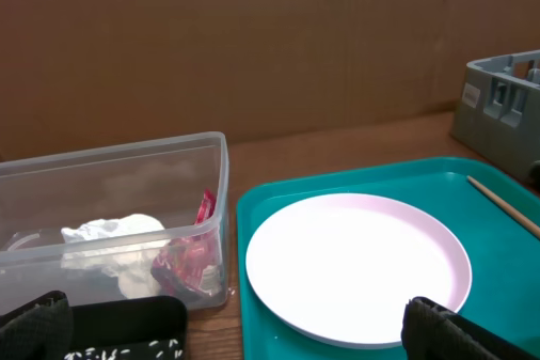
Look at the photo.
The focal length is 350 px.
Does the white plate @ (352, 252) lie on the left-hand or right-hand side of the gripper?
Answer: right
Does the teal tray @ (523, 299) lie on the left-hand or right-hand side of the gripper?
Answer: right
how far forward along the gripper's pointing direction is the teal tray relative to the finger tips
Answer: about 13.0 centimeters
Along the viewing direction, how far away is the white plate @ (352, 252)?
Answer: about 33.0 centimeters
